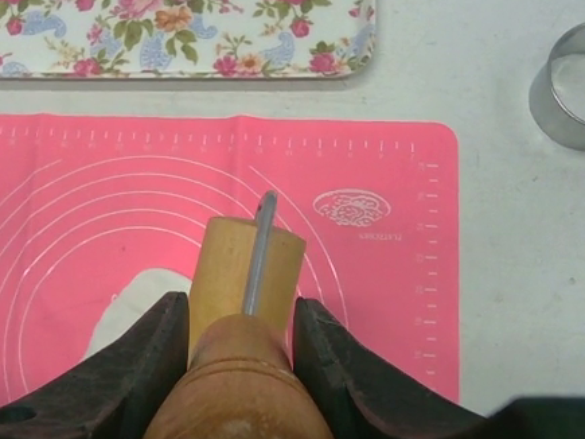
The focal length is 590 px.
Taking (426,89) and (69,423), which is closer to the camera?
(69,423)

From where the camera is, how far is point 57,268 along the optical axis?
367 mm

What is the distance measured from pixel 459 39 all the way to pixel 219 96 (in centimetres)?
16.1

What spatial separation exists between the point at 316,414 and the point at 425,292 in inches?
11.13

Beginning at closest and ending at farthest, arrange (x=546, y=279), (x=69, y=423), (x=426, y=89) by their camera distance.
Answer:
(x=69, y=423)
(x=546, y=279)
(x=426, y=89)

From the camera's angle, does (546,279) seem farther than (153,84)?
No

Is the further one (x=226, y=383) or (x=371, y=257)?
(x=371, y=257)

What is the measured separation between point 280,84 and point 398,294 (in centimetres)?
15.6

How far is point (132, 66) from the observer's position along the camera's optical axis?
1.298ft

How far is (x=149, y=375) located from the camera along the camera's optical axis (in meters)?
0.090

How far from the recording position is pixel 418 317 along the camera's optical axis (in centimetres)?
35.1

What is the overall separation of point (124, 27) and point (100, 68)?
0.033m

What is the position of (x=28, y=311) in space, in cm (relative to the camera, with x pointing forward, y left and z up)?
(36.1, 16.9, -5.9)

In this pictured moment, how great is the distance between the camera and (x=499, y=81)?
384mm

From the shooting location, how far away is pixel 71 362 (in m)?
0.352

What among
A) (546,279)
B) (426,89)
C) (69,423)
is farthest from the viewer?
(426,89)

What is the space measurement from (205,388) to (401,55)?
34.6 centimetres

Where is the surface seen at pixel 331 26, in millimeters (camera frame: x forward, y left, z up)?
(396, -25, 129)

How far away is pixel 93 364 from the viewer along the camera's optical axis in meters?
0.091

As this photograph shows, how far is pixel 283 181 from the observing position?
1.227ft

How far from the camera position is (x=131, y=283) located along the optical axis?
14.25 inches

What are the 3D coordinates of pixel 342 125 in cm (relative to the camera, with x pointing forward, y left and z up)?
(38.2, -3.1, 6.0)

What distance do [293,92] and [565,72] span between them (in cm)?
17.3
